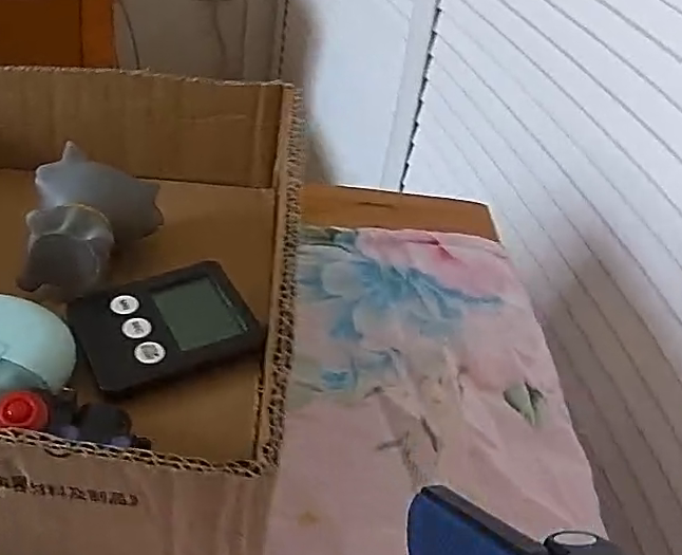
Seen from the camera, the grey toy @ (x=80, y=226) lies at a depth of 30 centimetres.
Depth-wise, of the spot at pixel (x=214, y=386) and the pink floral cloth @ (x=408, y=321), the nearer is the spot at pixel (x=214, y=386).
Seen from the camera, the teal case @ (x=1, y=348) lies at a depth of 26 centimetres.
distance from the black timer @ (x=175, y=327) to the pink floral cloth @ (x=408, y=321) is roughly 12 centimetres
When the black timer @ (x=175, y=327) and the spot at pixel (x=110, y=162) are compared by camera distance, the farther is the spot at pixel (x=110, y=162).
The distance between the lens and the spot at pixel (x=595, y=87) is 50 centimetres.
